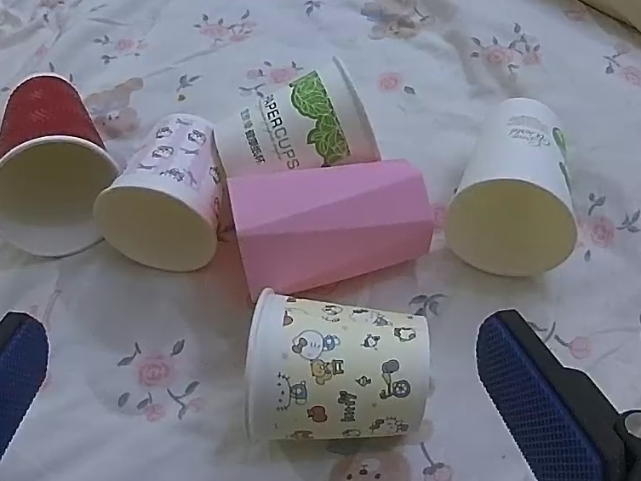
The physical width of the white cup at (162, 209) comes out to 58mm.
Of the white cup at (162, 209) and the cartoon-print cup at (327, 371), the one nearer the lens is the cartoon-print cup.
distance from the cartoon-print cup at (327, 371) to the white cup at (162, 209) is roughly 122mm
